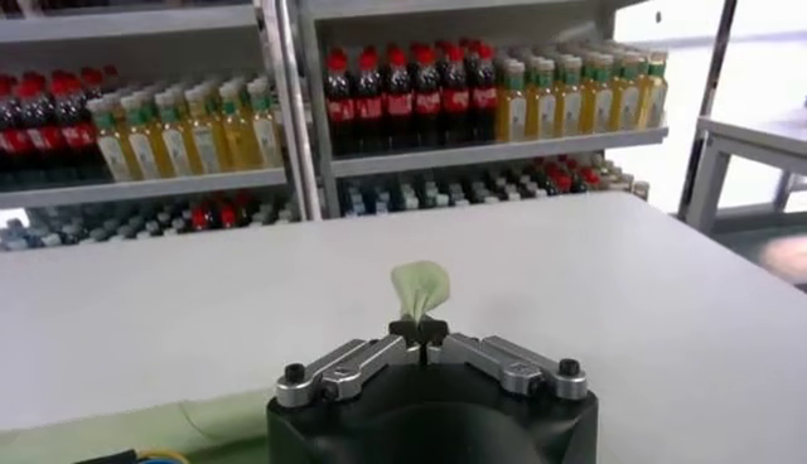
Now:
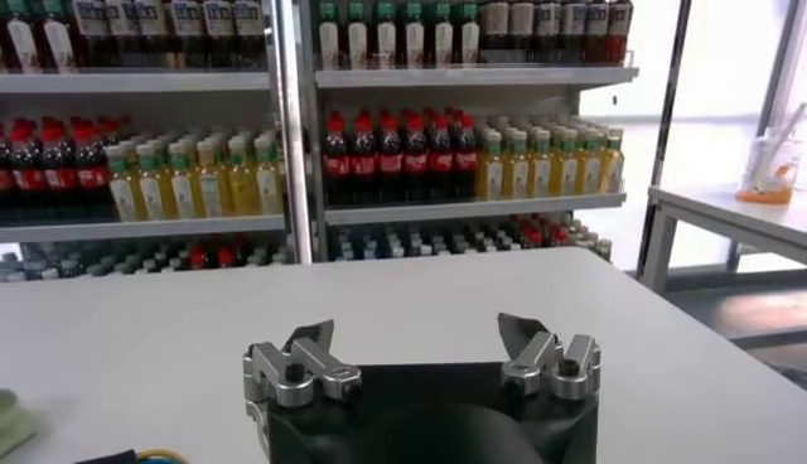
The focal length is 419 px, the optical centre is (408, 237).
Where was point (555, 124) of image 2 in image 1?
[587, 50]
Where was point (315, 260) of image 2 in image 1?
[324, 216]
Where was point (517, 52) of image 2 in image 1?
out of view
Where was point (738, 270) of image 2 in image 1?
[786, 209]
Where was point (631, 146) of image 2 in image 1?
[672, 74]
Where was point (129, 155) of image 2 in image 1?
[114, 109]
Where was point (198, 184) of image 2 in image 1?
[191, 138]
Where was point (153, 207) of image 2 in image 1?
[146, 165]
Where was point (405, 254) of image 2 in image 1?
[420, 205]
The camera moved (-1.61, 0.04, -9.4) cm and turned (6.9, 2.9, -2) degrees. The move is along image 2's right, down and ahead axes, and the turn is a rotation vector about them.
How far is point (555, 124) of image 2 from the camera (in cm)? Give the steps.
In image 1: (587, 50)
Lens distortion: small
With the camera's turn undone = (587, 50) rotated by (-6.9, -2.9, 2) degrees = (560, 116)
Disparity in y = 116 - 124 = -8 px, too small to triangulate
Depth ≈ 131.7 cm
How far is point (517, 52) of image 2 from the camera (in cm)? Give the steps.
In image 1: out of view, so can't triangulate
Depth ≈ 113.1 cm
